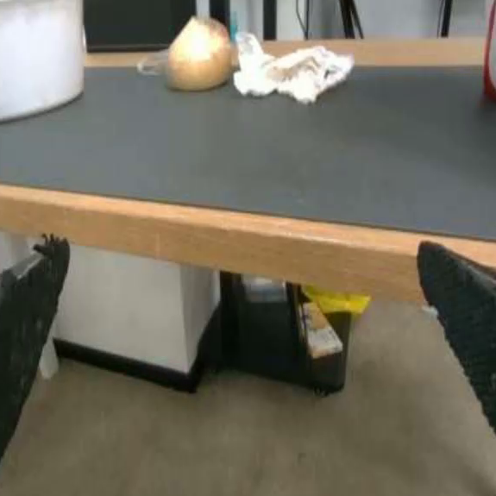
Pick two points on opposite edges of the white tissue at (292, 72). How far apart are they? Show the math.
Actual size ≈ 11.6 cm
Opposite edges: (239, 62), (341, 81)
Size in the image = sqrt((341 - 239)^2 + (81 - 62)^2) = 104 px
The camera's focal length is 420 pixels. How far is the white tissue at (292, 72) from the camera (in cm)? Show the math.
Depth = focal length * actual size / size in the image = 420 * 11.6 / 104 = 46.8 cm
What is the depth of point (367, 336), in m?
1.38
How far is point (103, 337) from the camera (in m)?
1.36
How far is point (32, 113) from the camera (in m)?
0.46
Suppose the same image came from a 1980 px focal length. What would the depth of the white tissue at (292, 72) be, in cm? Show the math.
Depth = focal length * actual size / size in the image = 1980 * 11.6 / 104 = 220.8 cm
